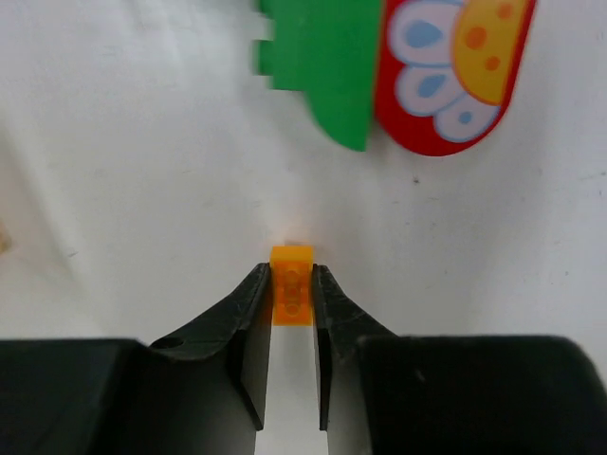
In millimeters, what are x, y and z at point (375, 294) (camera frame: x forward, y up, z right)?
(167, -28, 31)

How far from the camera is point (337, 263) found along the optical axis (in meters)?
0.161

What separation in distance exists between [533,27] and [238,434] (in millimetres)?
146

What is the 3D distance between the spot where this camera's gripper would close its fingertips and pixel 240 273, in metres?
0.027

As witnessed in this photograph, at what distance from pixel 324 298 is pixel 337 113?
0.052 m

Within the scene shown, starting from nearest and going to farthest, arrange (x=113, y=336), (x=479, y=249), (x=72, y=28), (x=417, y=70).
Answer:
(x=417, y=70), (x=72, y=28), (x=479, y=249), (x=113, y=336)

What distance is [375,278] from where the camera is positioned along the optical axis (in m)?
0.164

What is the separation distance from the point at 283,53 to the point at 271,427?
0.098m

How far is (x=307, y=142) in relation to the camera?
0.456 feet

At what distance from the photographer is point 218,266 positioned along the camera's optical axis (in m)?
0.163

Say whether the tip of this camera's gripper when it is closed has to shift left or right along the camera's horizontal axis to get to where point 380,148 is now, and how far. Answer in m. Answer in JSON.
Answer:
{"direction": "right", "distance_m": 0.034}

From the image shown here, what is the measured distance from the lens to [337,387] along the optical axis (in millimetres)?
31

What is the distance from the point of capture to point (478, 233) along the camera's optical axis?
153 mm

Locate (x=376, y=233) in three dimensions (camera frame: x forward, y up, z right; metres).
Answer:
(0.154, 0.000, 0.029)

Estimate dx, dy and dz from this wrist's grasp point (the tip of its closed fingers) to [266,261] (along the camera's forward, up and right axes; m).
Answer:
(0.011, 0.004, -0.012)

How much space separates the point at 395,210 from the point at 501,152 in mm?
44

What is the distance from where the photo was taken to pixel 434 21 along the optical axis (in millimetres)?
94

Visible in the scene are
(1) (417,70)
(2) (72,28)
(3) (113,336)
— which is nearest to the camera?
(1) (417,70)

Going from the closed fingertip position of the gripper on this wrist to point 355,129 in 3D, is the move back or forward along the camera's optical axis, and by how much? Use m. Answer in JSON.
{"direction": "back", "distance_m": 0.042}

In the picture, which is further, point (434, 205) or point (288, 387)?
point (288, 387)

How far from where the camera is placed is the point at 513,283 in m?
0.163

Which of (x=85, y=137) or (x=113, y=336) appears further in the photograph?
(x=113, y=336)

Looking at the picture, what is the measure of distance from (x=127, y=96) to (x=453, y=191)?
0.128 m

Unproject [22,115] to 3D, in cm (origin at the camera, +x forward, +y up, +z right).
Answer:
(13.7, 4.4, -10.6)

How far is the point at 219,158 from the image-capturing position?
142 mm

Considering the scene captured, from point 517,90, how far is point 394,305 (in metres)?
0.099
